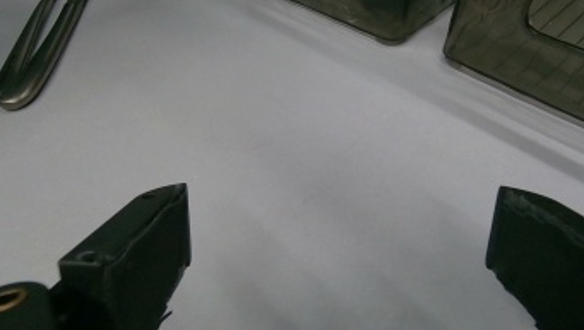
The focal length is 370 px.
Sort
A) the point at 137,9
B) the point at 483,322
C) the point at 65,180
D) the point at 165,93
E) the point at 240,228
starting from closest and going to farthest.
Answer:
the point at 483,322 < the point at 240,228 < the point at 65,180 < the point at 165,93 < the point at 137,9

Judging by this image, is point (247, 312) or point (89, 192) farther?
point (89, 192)

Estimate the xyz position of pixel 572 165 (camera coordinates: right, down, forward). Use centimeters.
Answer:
(11.8, 0.0, 15.2)

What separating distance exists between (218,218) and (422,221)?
81 millimetres

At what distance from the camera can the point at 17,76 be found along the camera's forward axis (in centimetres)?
22.4

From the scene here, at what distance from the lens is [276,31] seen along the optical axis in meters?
0.235

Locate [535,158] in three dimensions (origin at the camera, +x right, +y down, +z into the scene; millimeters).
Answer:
(104, -3, 156)

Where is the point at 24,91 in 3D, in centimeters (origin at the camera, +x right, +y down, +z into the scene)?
(-14.9, -4.1, 21.2)

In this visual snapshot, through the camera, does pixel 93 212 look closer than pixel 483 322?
No

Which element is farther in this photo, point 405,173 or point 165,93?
point 165,93

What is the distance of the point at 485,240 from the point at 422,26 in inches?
5.62

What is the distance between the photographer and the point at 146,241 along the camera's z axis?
6.9 cm

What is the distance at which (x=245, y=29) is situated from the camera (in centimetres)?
24.1

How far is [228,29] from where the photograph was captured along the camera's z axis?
24.3 centimetres

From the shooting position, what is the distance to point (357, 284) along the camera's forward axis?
12.9 cm

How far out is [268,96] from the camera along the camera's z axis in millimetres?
197

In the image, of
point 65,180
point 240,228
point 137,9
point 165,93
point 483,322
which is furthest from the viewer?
point 137,9

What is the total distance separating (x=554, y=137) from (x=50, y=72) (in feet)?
0.897

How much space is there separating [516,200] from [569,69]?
0.112 metres

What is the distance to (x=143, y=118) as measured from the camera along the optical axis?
195 millimetres

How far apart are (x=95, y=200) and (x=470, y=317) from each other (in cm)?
15.5

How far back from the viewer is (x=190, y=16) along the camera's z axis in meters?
0.259

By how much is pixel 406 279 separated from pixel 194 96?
0.465 feet
